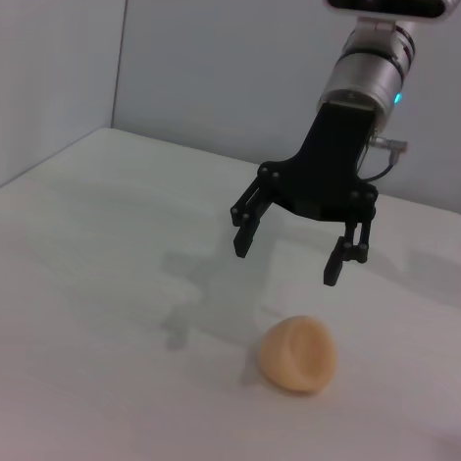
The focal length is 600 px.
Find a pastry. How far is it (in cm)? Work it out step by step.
Position in the image: (298, 353)
Endpoints: (257, 355), (335, 355)
Size in the image = 335 − 257 = 78 px
True size ≈ 5.7 cm
Depth = focal length × true size ÷ size in the image = 600 × 5.7 ÷ 78 = 43.8 cm
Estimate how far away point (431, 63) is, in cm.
78.3
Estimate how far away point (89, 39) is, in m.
0.78
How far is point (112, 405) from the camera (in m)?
0.41
